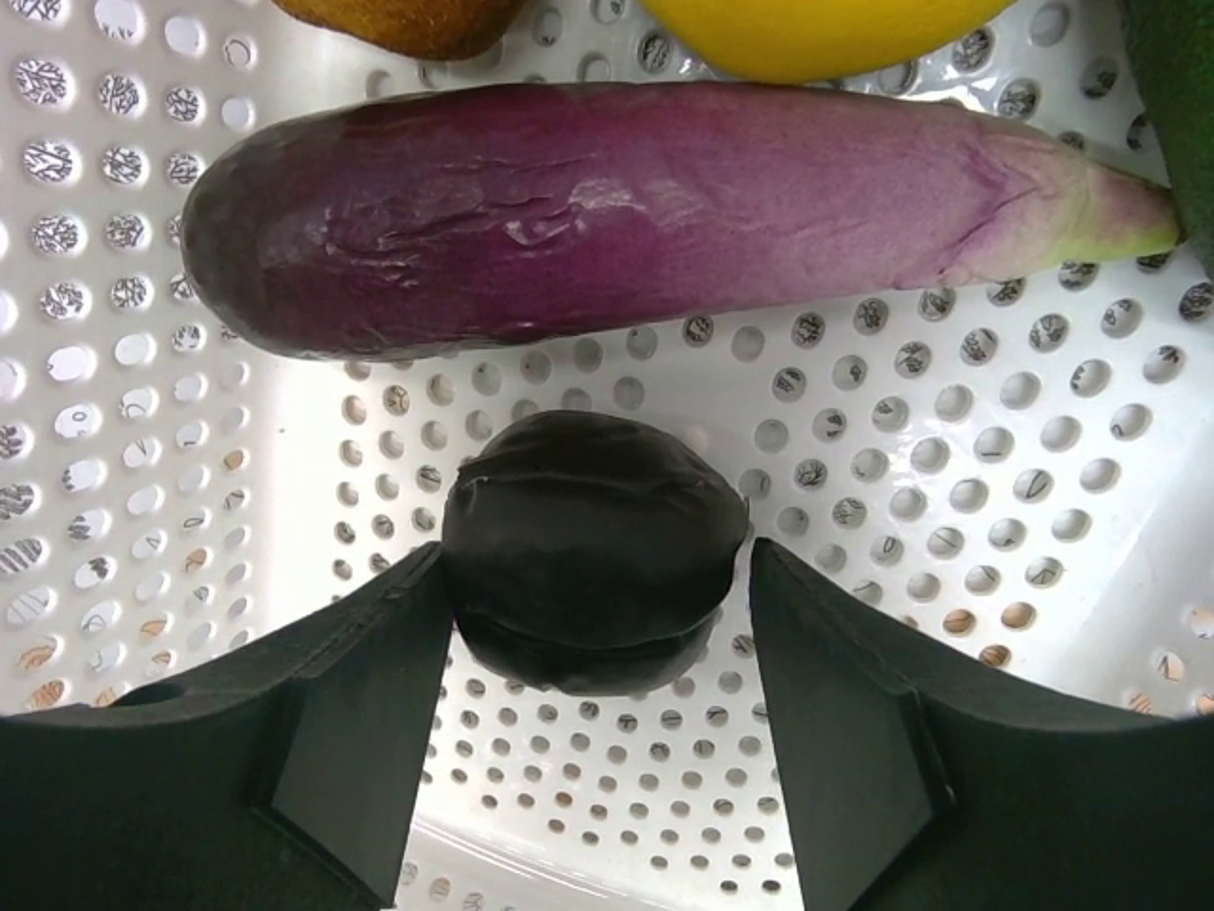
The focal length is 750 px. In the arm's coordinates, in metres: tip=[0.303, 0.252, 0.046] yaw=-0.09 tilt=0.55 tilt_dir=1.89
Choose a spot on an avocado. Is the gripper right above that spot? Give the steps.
Avocado: pixel (1169, 37)
Going straight down, the gripper lands at: (600, 559)
Gap right in the picture ≈ 0.076 m
Gap up in the picture ≈ 0.088 m
Picture right, in the arm's axes = (cos(yaw), sin(yaw)) = (cos(-0.09), sin(-0.09)) = (0.996, -0.090)
Picture up, in the arm's axes = (-sin(yaw), cos(yaw)) = (0.090, 0.996)
Move = gap right * picture right + gap up * picture up = 0.076 * (0.996, -0.090) + 0.088 * (0.090, 0.996) = (0.084, 0.081) m
New position = tip + move = (0.303, 0.252) + (0.084, 0.081) = (0.387, 0.333) m
Length of the move = sqrt(0.084^2 + 0.081^2) = 0.117 m
Lined up (within 0.02 m)? 0.117 >= 0.02, so no
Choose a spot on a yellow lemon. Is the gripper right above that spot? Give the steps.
Yellow lemon: pixel (790, 42)
Going straight down, the gripper lands at: (600, 559)
Gap right in the picture ≈ 0.029 m
Gap up in the picture ≈ 0.088 m
Picture right, in the arm's axes = (cos(yaw), sin(yaw)) = (cos(-0.09), sin(-0.09)) = (0.996, -0.090)
Picture up, in the arm's axes = (-sin(yaw), cos(yaw)) = (0.090, 0.996)
Move = gap right * picture right + gap up * picture up = 0.029 * (0.996, -0.090) + 0.088 * (0.090, 0.996) = (0.037, 0.085) m
New position = tip + move = (0.303, 0.252) + (0.037, 0.085) = (0.340, 0.337) m
Length of the move = sqrt(0.037^2 + 0.085^2) = 0.093 m
Lined up (within 0.02 m)? 0.093 >= 0.02, so no
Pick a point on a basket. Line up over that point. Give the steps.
Basket: pixel (983, 456)
Going straight down, the gripper lands at: (600, 559)
Gap right in the picture ≈ 0.074 m
Gap up in the picture ≈ 0.018 m
Picture right, in the arm's axes = (cos(yaw), sin(yaw)) = (cos(-0.09), sin(-0.09)) = (0.996, -0.090)
Picture up, in the arm's axes = (-sin(yaw), cos(yaw)) = (0.090, 0.996)
Move = gap right * picture right + gap up * picture up = 0.074 * (0.996, -0.090) + 0.018 * (0.090, 0.996) = (0.075, 0.011) m
New position = tip + move = (0.303, 0.252) + (0.075, 0.011) = (0.378, 0.263) m
Length of the move = sqrt(0.075^2 + 0.011^2) = 0.076 m
Lined up already (within 0.02 m)? 0.076 >= 0.02, so no
